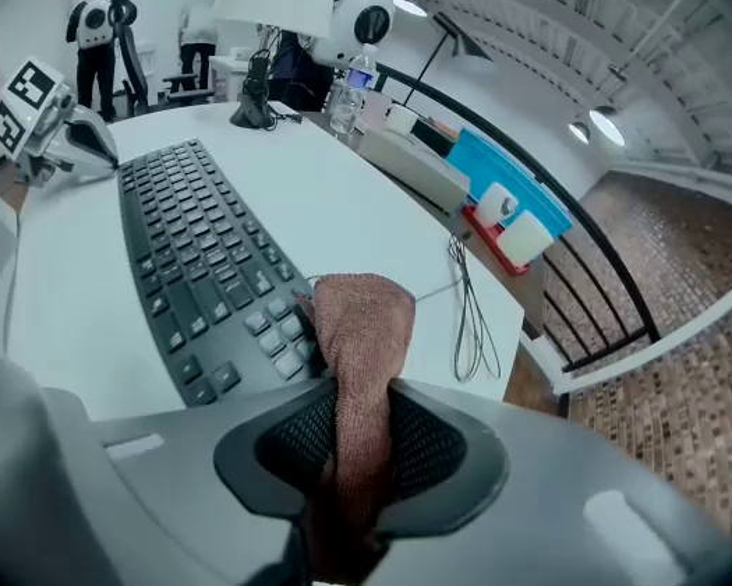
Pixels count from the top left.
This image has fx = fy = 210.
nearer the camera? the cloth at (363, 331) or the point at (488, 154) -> The nearer one is the cloth at (363, 331).
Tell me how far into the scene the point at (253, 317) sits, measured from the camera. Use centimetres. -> 14.2 cm.
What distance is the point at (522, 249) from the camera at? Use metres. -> Close to 0.383 m.
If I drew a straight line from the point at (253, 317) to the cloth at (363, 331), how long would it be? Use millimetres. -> Looks like 85 mm.
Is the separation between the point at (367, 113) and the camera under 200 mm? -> no
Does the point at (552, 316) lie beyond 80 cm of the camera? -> yes
